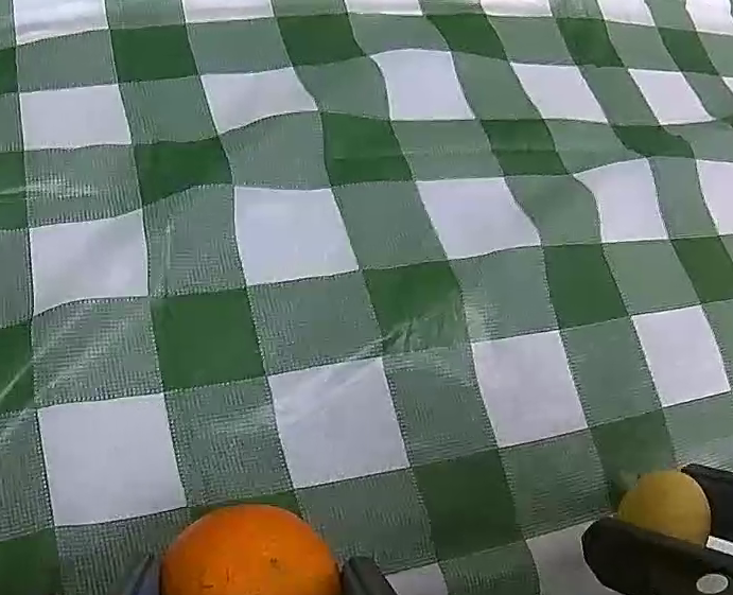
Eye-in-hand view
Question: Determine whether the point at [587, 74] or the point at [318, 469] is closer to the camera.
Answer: The point at [318, 469].

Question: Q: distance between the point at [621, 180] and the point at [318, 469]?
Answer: About 15.7 centimetres.

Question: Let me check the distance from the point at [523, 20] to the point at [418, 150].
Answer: About 9.9 centimetres.

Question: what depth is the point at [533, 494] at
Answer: About 21.2 centimetres.

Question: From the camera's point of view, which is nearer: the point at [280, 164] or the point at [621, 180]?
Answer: The point at [280, 164].

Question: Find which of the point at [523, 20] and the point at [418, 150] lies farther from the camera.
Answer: The point at [523, 20].

